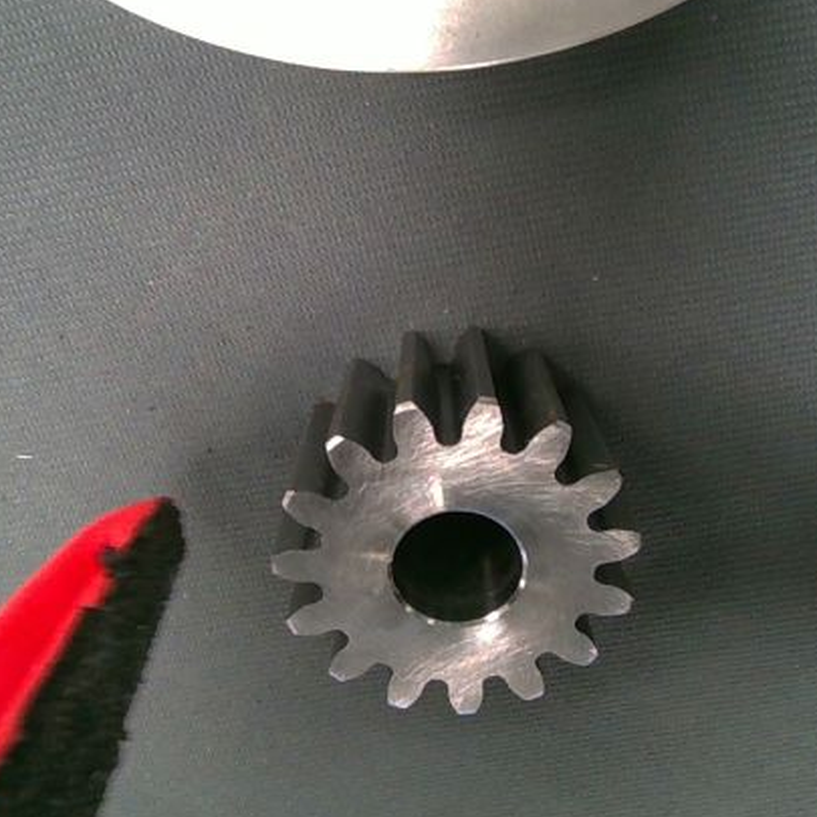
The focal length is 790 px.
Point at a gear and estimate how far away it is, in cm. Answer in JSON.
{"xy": [448, 491], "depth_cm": 8.5}
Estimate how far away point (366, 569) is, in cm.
8.8
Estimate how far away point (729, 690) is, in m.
0.127
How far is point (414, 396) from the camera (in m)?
0.083
